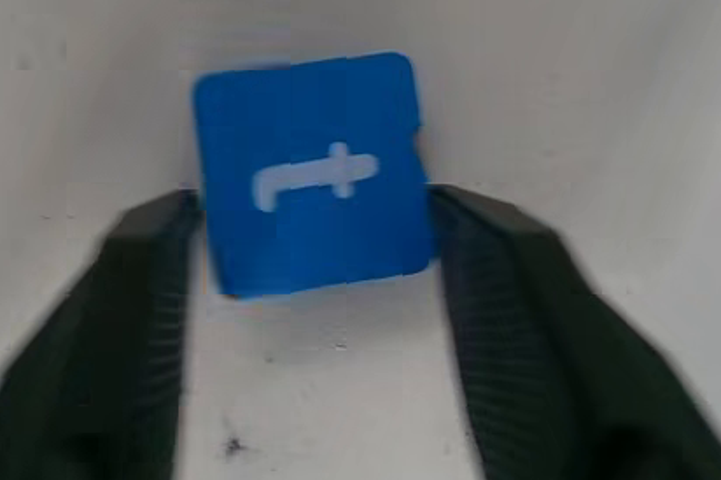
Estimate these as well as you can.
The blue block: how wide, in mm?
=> 31 millimetres.
